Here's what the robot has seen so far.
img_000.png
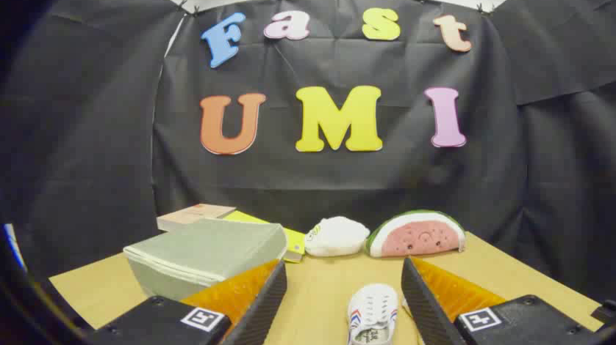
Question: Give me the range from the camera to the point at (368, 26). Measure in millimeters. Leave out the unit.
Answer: 871

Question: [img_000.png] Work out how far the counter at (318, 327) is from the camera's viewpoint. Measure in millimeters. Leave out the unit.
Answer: 300

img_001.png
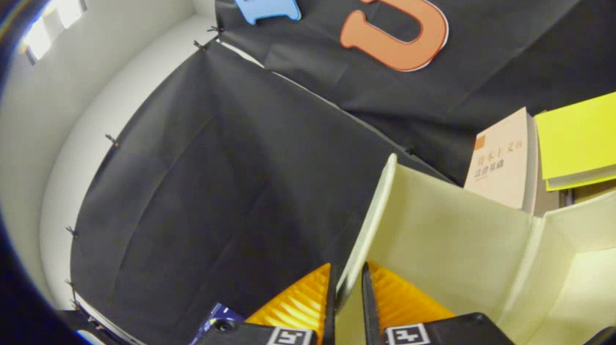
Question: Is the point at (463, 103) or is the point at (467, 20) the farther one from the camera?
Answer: point at (463, 103)

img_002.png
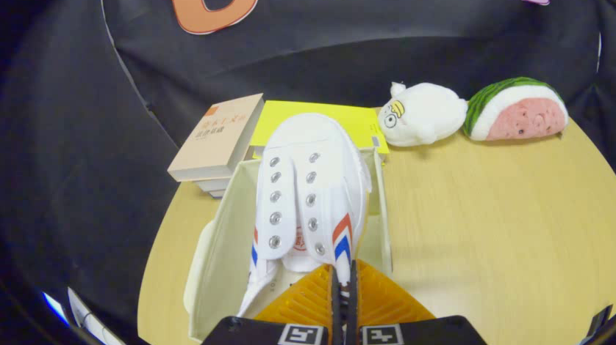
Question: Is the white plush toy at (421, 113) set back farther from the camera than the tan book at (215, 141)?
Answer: No.

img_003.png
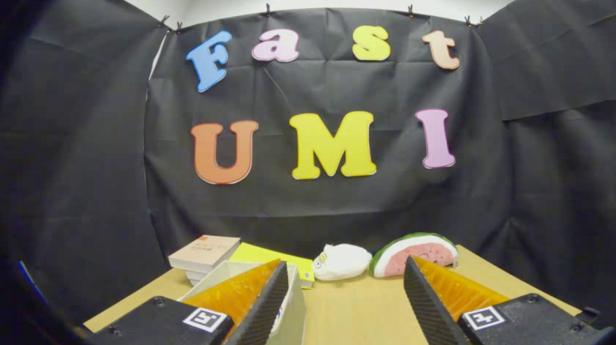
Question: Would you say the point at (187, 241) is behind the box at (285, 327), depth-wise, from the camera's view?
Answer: Yes.

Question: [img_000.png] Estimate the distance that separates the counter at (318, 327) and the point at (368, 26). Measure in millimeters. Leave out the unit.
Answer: 1240

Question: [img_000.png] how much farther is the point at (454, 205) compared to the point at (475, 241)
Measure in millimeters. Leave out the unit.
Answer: 209

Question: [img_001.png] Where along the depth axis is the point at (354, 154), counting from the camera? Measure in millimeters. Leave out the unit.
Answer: 846

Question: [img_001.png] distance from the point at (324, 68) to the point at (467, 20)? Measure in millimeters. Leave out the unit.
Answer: 532

